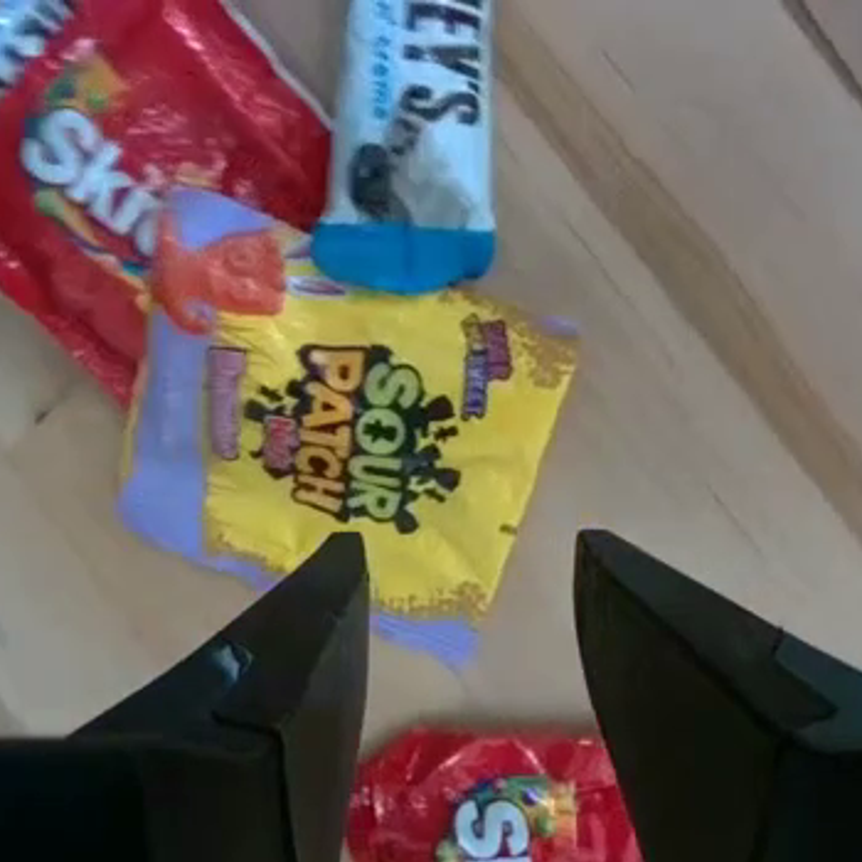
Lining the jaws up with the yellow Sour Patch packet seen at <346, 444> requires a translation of 24 mm to the left and 1 mm up.
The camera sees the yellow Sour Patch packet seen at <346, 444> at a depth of 153 mm.
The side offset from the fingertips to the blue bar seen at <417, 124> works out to 10 mm to the left.
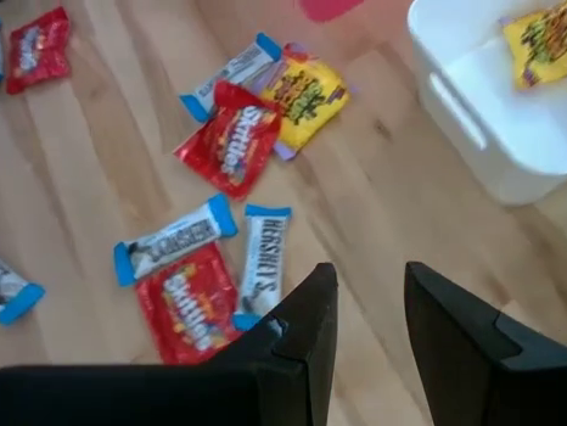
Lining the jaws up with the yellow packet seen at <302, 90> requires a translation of 42 mm to the left and 40 mm up.
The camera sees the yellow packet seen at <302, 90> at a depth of 305 mm.
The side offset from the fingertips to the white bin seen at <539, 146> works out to 128 mm to the right.
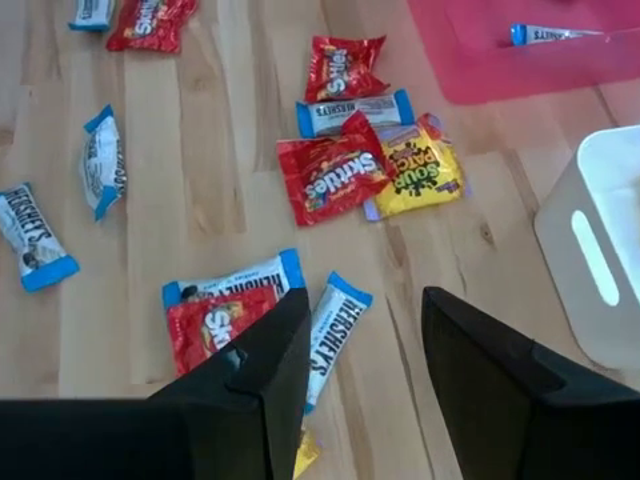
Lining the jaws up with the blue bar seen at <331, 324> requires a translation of 13 mm to the left and 92 mm down.
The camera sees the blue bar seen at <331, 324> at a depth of 274 mm.
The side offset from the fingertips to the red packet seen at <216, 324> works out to 86 mm to the left.
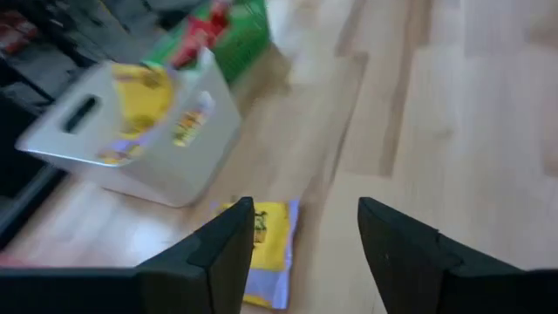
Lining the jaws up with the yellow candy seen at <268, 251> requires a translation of 19 mm to the left and 71 mm down.
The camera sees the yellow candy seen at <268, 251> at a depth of 196 mm.
